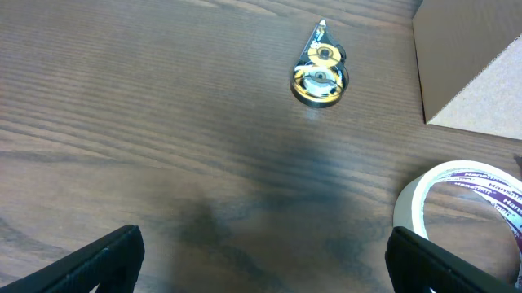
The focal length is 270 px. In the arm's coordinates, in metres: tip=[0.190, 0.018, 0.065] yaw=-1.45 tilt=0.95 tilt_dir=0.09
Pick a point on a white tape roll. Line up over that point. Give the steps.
White tape roll: pixel (486, 180)
Where the gripper would land: (255, 260)
Offset right in the picture ~ 0.152 m
Offset up in the picture ~ 0.048 m
Picture right, in the arm's axes = (cos(yaw), sin(yaw)) = (cos(-1.45), sin(-1.45)) = (0.121, -0.993)
Picture up, in the arm's axes = (-sin(yaw), cos(yaw)) = (0.993, 0.121)
Move = offset right * picture right + offset up * picture up = 0.152 * (0.121, -0.993) + 0.048 * (0.993, 0.121) = (0.066, -0.145) m
Target = tip + move = (0.190, 0.018) + (0.066, -0.145) = (0.256, -0.127) m
Distance to move = sqrt(0.066**2 + (-0.145)**2) = 0.159 m
Lined up already (within 0.02 m)? 0.159 >= 0.02, so no
